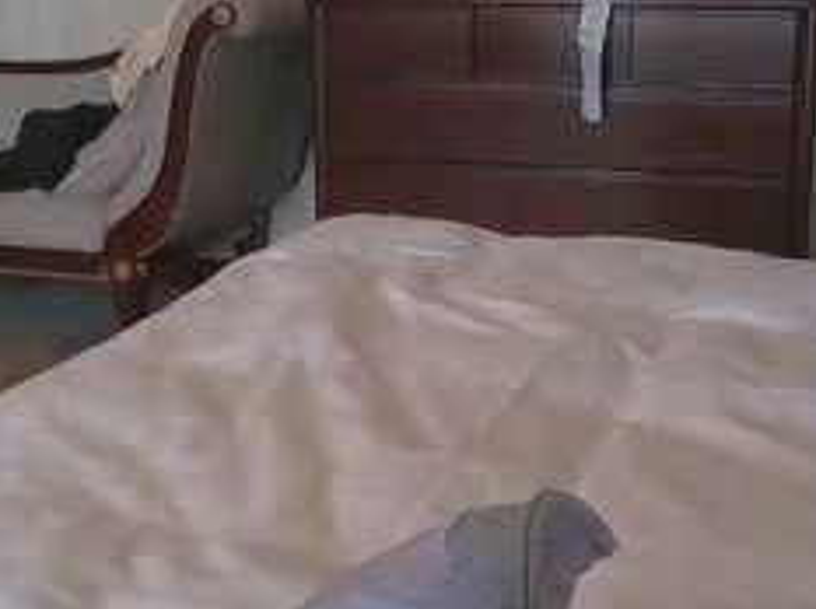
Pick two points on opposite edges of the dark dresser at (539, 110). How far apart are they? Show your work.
True span ≈ 113.9 cm
Opposite edges: (319, 101), (812, 123)
Span in the image = √((812 - 319)² + (123 - 101)²) = 493 px
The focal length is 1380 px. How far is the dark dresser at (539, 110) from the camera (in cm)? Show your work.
Depth = focal length × true span / span in the image = 1380 × 113.9 / 493 = 318.8 cm
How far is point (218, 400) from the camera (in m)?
1.100
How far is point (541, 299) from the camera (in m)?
1.419
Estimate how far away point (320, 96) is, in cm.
326.7
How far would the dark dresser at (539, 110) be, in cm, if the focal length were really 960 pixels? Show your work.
Depth = focal length × true span / span in the image = 960 × 113.9 / 493 = 221.8 cm
